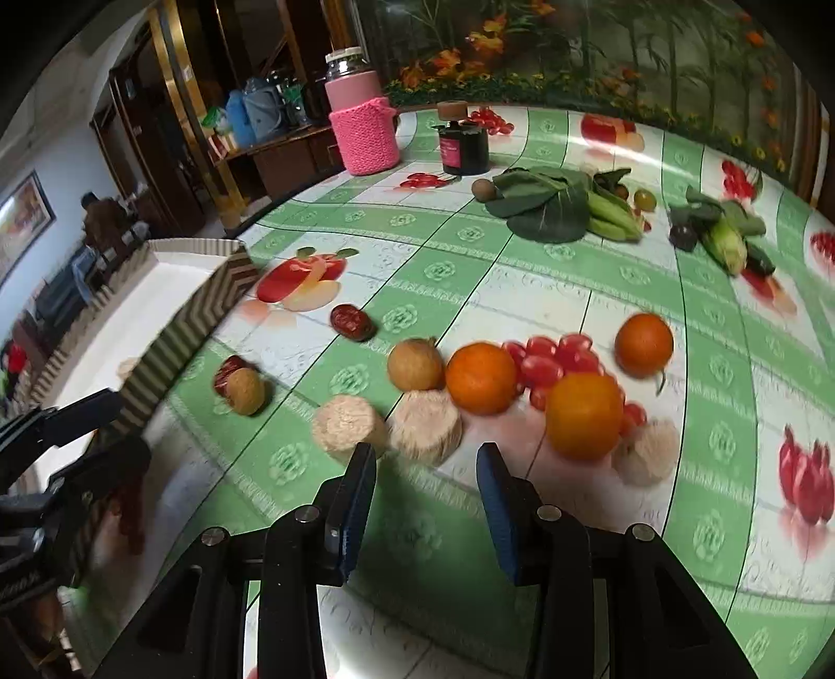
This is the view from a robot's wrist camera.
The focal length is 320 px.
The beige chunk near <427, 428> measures 2.8 centimeters across.
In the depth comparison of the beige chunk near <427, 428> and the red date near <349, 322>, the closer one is the beige chunk.
